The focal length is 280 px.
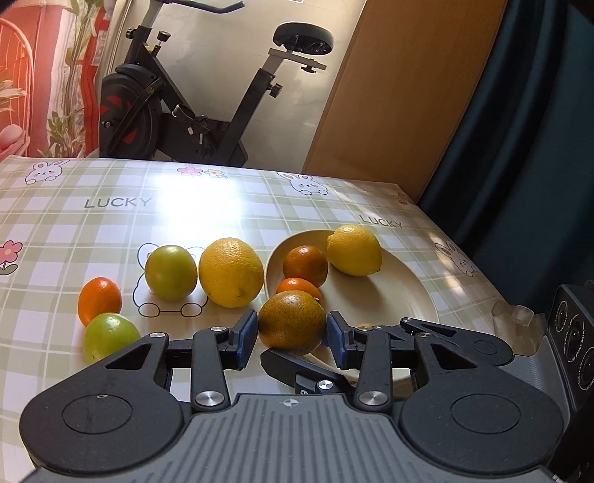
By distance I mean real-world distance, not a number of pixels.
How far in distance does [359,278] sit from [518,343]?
0.869 ft

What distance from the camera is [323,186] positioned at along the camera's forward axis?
496mm

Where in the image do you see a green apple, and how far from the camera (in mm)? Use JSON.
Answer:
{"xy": [108, 336], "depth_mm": 140}

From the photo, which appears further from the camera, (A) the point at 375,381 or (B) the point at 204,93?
(B) the point at 204,93

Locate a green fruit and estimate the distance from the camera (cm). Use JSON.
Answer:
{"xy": [171, 272], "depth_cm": 20.2}

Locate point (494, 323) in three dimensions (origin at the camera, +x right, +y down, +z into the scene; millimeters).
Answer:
(305, 108, 324)

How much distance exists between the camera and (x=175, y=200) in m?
0.336

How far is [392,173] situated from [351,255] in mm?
450

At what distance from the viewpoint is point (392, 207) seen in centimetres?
52.0

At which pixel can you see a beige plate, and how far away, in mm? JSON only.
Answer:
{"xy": [400, 297], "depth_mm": 303}

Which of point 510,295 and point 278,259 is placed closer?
point 278,259

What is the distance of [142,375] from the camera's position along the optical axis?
0.210 ft

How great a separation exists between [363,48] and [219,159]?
0.704 metres

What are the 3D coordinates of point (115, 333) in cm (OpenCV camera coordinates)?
(-11.0, 5.2, 14.4)

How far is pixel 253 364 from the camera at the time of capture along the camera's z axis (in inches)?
8.06

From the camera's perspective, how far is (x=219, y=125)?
94.6 centimetres

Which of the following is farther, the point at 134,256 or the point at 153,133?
the point at 153,133

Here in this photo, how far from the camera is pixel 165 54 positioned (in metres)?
0.984

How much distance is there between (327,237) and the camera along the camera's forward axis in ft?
1.069

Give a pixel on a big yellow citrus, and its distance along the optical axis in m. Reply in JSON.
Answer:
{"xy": [230, 272], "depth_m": 0.212}

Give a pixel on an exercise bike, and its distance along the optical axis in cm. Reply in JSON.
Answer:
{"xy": [178, 112], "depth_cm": 73.3}

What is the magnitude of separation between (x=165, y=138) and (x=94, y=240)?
3.109ft
